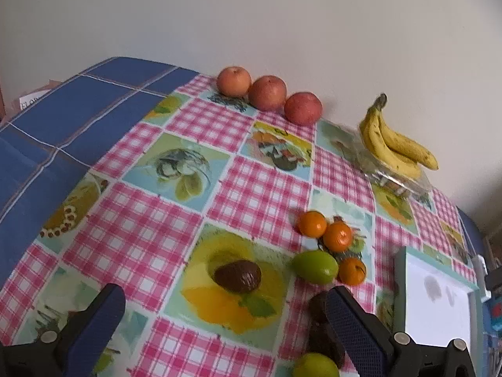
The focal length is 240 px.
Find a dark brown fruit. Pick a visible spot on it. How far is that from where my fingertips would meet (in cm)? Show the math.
Where the fingertips would meet: at (222, 277), depth: about 13.1 cm
Dark brown fruit: at (239, 277), depth: about 21.8 cm
Forward = object depth - fingertip depth = 21.8 - 13.1 = 8.7 cm
Right of the fingertips: about 1.6 cm
Down from the fingertips: about 2.4 cm
Distance = sqrt(forward^2 + right^2 + down^2) = sqrt(8.7^2 + 1.6^2 + 2.4^2) = 9.2 cm
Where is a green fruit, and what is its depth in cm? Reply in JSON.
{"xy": [316, 267], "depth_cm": 23.7}
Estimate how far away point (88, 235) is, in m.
0.235
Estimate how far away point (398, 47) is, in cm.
30.6
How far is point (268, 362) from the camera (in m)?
0.198
